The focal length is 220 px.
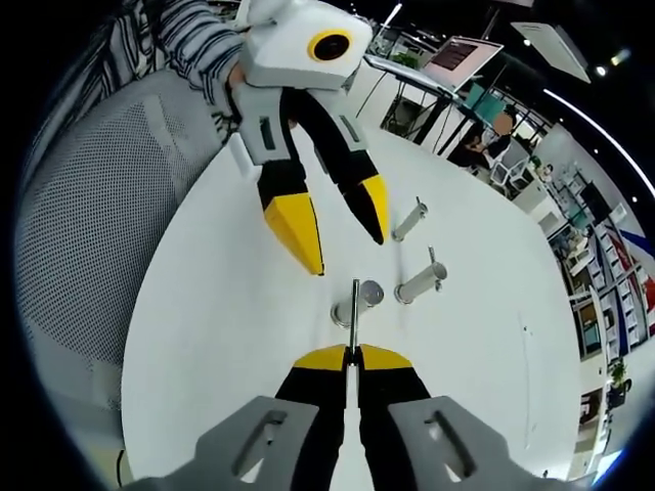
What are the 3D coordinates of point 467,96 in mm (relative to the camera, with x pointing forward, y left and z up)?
(1203, -1027, 1250)

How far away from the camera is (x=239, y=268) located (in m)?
0.193

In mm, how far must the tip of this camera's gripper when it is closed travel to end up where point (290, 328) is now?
74

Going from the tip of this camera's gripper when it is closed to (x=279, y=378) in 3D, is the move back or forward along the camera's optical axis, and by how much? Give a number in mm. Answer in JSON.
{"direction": "forward", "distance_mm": 28}

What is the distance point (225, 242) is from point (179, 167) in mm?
139

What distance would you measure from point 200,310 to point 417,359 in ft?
0.723

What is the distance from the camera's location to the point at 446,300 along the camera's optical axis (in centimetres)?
25.7

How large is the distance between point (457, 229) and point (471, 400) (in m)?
0.286

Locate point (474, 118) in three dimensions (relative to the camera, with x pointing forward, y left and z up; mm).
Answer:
(1233, -1054, 1044)

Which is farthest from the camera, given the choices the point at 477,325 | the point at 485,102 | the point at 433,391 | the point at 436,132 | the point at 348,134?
the point at 436,132

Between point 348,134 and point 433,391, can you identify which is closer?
point 348,134

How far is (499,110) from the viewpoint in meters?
1.041

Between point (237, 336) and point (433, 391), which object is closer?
point (237, 336)

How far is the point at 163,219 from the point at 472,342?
42.9 centimetres

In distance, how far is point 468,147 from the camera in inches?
69.74

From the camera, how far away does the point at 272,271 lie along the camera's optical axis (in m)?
0.203

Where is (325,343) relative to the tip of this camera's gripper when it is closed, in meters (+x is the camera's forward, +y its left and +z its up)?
(0.058, 0.017, -0.022)

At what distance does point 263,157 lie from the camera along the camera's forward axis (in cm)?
10.4

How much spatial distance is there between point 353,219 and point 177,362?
0.833ft

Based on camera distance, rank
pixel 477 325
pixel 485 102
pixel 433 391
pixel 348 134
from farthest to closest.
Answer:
pixel 485 102, pixel 477 325, pixel 433 391, pixel 348 134

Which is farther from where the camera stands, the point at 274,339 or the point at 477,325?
the point at 477,325

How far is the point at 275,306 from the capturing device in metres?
0.187

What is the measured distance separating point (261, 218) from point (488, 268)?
0.381 meters

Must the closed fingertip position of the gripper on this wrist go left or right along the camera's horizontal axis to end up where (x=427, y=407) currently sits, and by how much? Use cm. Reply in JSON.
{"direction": "right", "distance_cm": 2.3}

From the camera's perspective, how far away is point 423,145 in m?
1.830

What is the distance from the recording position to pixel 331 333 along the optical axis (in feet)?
0.623

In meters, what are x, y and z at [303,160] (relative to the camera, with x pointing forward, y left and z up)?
(0.310, 0.057, 0.139)
